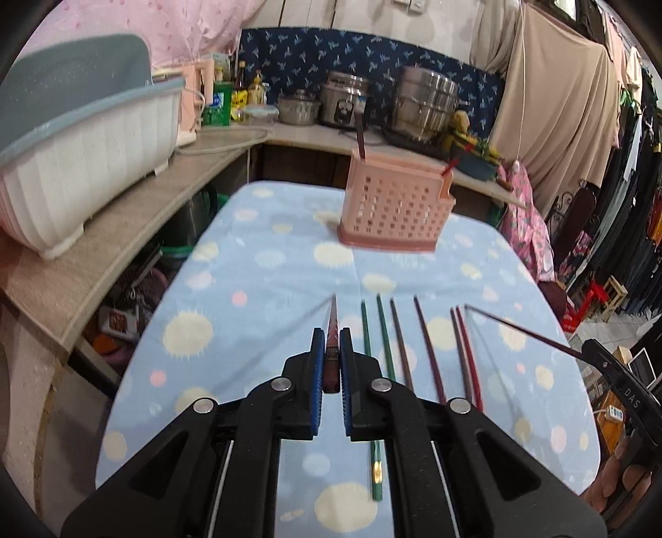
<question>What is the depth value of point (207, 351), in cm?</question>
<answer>Measured from the camera, point (207, 351) is 23.9 centimetres away.</answer>
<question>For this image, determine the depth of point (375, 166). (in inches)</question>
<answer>The depth of point (375, 166) is 13.1 inches.</answer>
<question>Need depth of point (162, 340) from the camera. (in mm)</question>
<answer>In this image, the depth of point (162, 340) is roughly 233 millimetres.</answer>
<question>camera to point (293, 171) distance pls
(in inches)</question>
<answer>The z-distance from the camera to point (293, 171) is 36.5 inches.</answer>
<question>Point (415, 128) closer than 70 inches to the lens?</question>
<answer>yes</answer>
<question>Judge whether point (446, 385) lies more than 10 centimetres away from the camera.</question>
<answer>yes</answer>
